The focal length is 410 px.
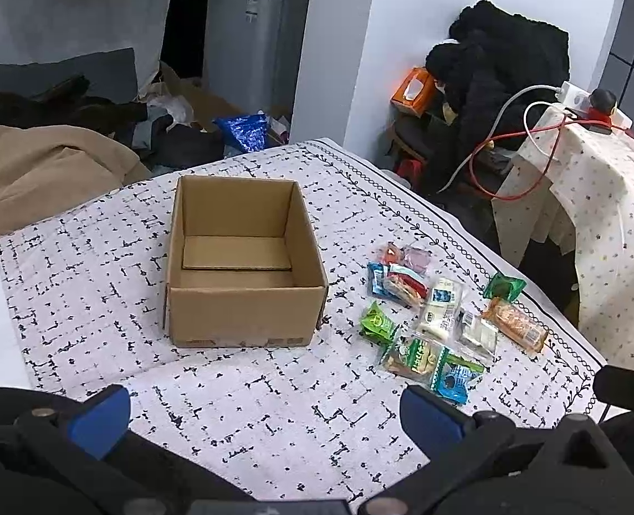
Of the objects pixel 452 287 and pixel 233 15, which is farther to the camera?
pixel 233 15

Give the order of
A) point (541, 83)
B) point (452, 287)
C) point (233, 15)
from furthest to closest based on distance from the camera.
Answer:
1. point (233, 15)
2. point (541, 83)
3. point (452, 287)

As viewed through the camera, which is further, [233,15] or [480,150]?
[233,15]

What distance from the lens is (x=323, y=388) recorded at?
41.5 centimetres

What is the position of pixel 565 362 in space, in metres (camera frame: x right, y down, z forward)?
(0.366, 0.142, 0.505)

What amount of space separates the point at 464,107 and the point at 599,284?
1.942 feet

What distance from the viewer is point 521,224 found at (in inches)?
36.45

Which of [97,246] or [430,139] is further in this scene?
[430,139]

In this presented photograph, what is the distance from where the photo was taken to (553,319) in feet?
1.860

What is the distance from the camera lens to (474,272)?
1.998 ft

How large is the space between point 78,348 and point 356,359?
1.007ft

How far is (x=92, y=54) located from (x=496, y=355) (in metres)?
2.023

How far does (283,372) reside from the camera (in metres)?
0.425

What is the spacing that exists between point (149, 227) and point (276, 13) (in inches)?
45.95

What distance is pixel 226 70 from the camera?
1.600 m

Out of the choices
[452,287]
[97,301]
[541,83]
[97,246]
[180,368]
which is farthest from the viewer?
[541,83]

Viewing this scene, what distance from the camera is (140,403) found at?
34.9 centimetres

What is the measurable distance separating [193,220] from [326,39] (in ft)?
2.622

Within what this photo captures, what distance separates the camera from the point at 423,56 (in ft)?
3.776

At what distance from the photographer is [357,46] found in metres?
0.993

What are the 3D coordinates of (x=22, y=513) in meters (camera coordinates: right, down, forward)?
(-0.045, 0.040, 0.043)

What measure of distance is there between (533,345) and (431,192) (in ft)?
2.086

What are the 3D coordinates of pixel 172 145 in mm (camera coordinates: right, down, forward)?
(-550, -443, 1488)
